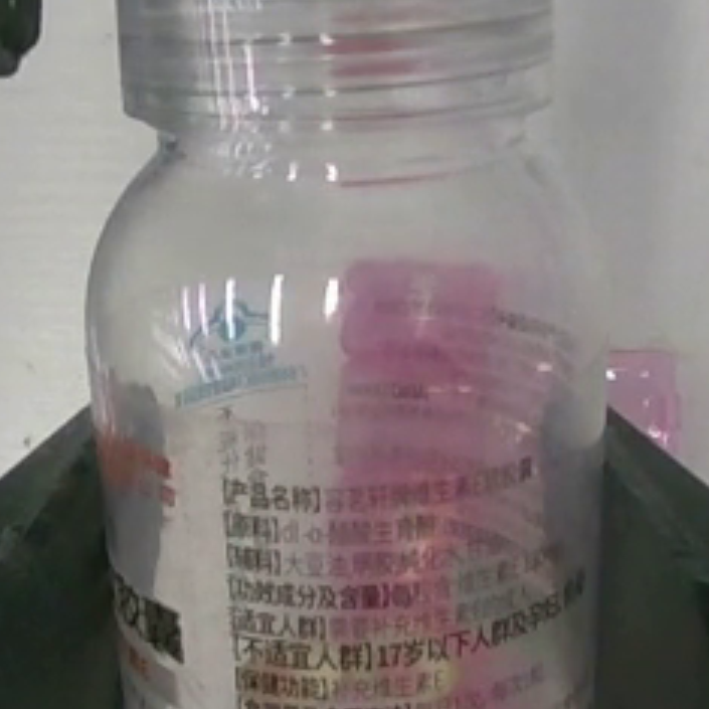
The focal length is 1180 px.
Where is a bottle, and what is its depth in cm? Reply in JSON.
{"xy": [345, 348], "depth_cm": 9.3}
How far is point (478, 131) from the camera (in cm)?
9.7
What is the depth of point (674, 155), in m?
0.312
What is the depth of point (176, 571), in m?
0.101
